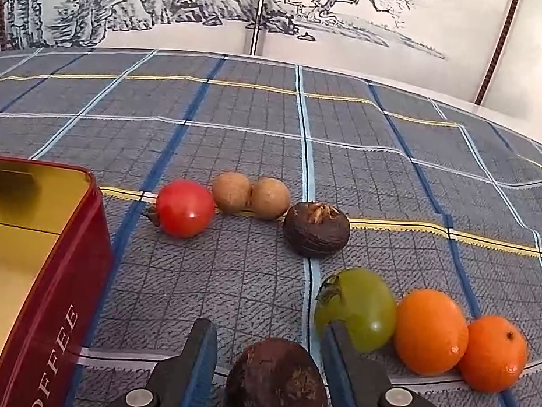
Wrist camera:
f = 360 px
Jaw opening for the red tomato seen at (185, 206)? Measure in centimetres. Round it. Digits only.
3
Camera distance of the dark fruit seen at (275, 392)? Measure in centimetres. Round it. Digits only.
10
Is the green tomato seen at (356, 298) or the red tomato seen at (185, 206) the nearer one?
green tomato
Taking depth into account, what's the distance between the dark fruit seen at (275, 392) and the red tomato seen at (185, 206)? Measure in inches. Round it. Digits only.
4
